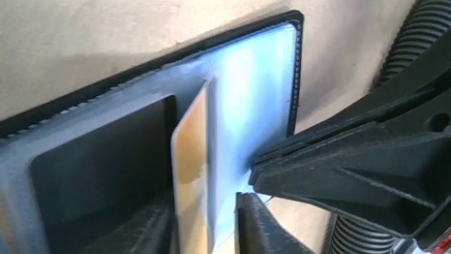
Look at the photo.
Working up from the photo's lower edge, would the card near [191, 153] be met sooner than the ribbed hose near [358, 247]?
No.

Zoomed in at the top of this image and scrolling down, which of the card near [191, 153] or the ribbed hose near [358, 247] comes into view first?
The card.

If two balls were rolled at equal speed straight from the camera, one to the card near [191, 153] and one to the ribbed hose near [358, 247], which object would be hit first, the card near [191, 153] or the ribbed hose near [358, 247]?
The card.

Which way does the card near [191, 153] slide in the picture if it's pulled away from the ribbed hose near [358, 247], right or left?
Left.

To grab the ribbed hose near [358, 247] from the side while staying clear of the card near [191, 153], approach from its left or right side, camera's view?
Right.

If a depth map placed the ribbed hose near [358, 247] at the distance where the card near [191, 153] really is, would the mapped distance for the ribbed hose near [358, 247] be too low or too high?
Too low.

